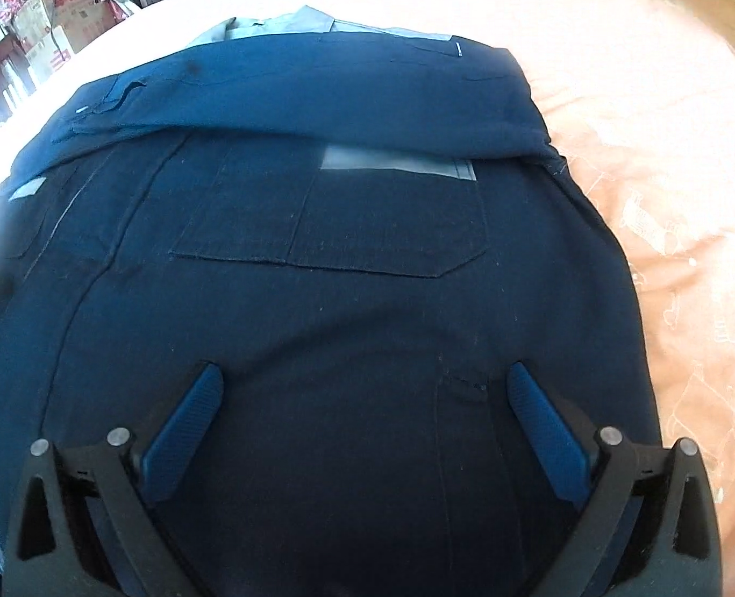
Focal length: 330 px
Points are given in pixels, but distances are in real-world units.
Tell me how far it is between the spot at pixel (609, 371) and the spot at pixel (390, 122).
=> About 159 millimetres.
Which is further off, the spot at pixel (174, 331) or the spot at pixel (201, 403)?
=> Probably the spot at pixel (174, 331).
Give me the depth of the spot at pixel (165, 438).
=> About 66 millimetres from the camera.
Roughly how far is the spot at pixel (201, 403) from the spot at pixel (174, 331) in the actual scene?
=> That's roughly 39 millimetres.
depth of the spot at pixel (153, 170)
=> Its depth is about 153 millimetres.
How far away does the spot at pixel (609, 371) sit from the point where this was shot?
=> About 106 millimetres from the camera.
